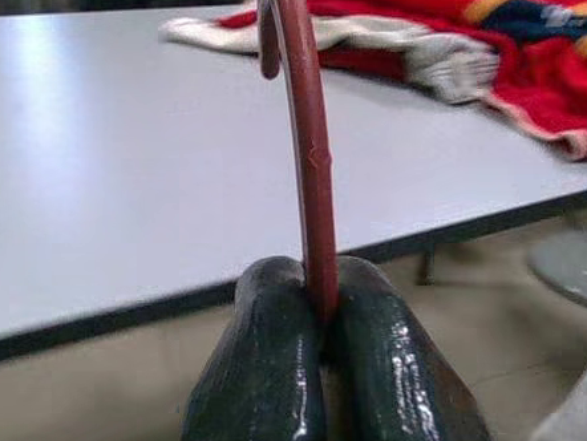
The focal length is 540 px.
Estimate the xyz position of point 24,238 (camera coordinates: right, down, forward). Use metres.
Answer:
(-0.151, 0.010, 0.298)

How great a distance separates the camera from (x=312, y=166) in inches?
2.92

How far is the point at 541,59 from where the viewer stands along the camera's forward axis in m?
0.520

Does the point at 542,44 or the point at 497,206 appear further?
the point at 542,44

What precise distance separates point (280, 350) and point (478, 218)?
327 mm

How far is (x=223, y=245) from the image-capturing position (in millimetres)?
311

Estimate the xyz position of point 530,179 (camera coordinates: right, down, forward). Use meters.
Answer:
(0.176, -0.030, 0.412)

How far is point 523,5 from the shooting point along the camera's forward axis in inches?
21.70

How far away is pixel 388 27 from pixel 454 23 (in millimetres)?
83

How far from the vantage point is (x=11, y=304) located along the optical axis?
251mm

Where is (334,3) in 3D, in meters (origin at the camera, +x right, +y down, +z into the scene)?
(0.048, -0.261, 0.654)

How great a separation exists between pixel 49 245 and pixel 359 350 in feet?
0.877

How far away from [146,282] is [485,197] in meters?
0.243

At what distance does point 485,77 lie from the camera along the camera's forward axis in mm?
531

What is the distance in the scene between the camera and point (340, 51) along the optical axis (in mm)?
583

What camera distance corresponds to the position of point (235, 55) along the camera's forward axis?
25.72 inches

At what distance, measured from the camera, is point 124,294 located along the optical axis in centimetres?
26.5

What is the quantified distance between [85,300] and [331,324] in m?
0.210

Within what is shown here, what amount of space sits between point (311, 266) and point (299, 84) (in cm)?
2.5
